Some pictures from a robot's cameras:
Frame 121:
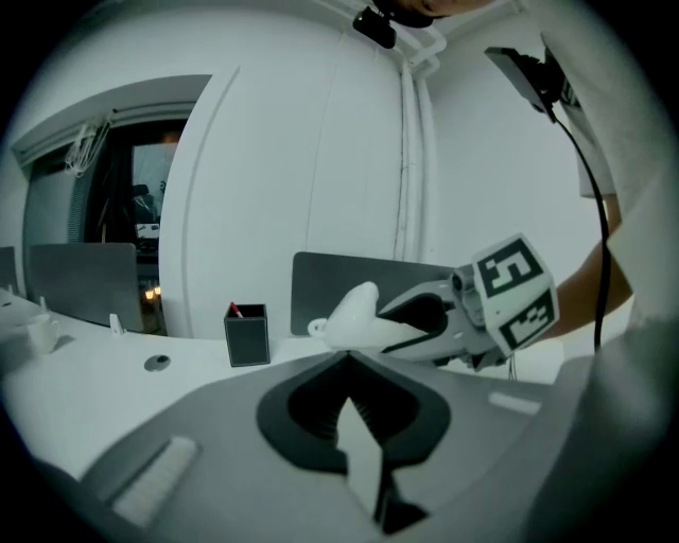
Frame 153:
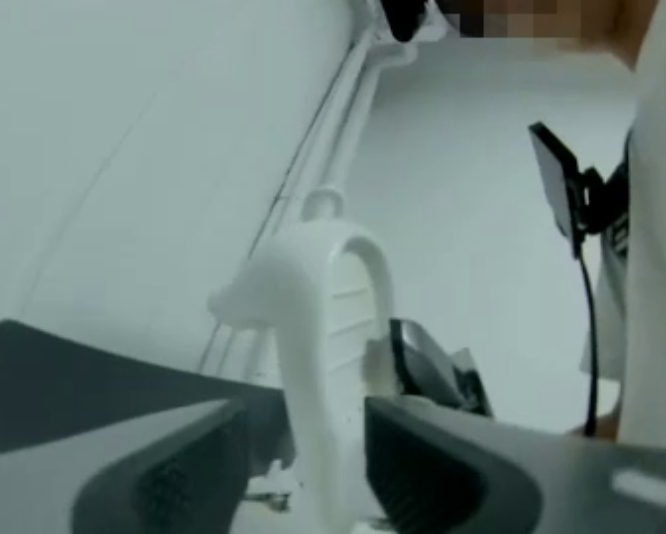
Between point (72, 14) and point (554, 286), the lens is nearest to point (72, 14).
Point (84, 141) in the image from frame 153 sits 406 mm from the camera.
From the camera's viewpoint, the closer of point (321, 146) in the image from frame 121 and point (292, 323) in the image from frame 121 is point (292, 323) in the image from frame 121.
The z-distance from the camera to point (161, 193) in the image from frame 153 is 583 mm.
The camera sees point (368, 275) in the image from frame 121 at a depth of 484 mm.
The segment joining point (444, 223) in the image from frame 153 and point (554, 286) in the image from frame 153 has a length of 462 mm.
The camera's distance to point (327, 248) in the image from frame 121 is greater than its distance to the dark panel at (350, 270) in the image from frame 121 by 214 mm.
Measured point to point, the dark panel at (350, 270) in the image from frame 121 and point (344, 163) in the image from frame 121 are 527 mm apart.
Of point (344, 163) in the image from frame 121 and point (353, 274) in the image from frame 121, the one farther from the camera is point (344, 163) in the image from frame 121.
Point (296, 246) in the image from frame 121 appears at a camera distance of 605 mm.
